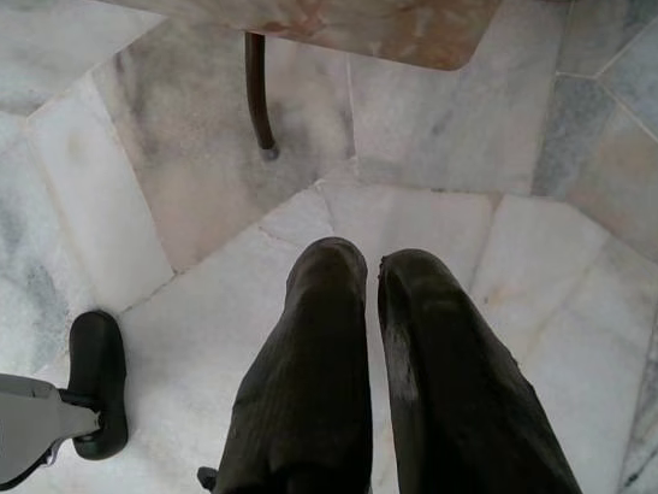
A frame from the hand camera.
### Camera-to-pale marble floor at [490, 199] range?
0.646m

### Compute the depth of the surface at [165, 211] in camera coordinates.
0.668m

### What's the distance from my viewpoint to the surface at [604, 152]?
0.636m

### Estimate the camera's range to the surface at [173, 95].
0.667m

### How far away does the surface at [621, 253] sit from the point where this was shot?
0.638m

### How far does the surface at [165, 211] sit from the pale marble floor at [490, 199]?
0.440m

